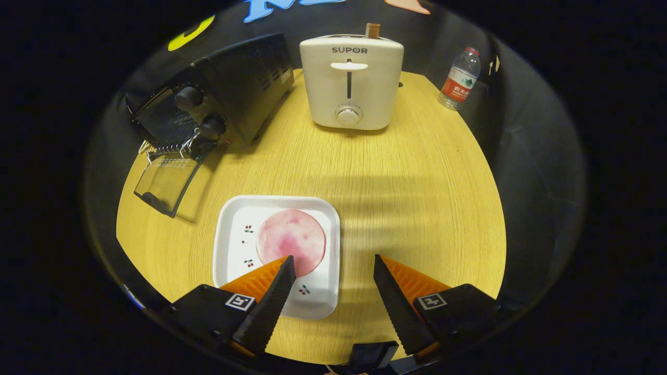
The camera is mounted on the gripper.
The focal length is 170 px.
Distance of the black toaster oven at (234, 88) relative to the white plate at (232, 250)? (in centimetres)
about 23.6 centimeters

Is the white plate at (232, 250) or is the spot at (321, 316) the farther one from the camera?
the white plate at (232, 250)

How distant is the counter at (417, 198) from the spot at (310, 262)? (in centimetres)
about 15.6 centimeters

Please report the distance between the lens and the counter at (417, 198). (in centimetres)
about 20.2 centimeters

